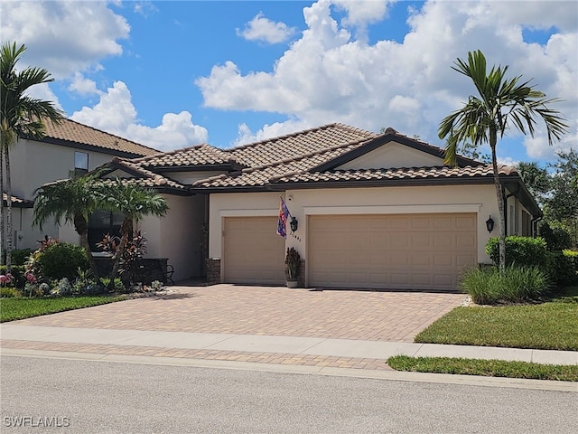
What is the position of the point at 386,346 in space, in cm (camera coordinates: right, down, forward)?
(156, 207, 976)

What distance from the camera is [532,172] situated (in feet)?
139

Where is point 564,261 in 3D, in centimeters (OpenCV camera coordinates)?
(863, 140, 1914)

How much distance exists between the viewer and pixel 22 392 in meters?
7.12

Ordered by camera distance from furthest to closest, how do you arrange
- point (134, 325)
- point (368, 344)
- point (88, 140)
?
point (88, 140), point (134, 325), point (368, 344)

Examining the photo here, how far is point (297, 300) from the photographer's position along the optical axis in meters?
16.1

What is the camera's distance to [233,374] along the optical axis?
318 inches

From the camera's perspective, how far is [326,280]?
1966 cm

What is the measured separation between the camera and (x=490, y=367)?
8055mm

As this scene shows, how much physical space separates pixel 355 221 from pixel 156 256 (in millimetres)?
7044

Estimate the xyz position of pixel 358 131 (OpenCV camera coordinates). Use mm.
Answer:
(3123, -3808, 27312)

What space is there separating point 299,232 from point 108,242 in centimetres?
614

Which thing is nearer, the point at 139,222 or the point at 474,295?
the point at 474,295

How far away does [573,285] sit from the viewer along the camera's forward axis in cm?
1892

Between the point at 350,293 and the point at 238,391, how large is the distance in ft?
34.9

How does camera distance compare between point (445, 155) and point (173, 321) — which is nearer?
point (173, 321)

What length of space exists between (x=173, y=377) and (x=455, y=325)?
5.66 meters

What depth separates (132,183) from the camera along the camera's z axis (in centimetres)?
1964

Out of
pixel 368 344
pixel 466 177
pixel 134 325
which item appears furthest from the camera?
pixel 466 177

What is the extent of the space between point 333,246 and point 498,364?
1150cm

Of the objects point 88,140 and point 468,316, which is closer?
point 468,316

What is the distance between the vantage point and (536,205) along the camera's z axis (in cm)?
2672

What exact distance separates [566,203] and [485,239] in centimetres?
2581
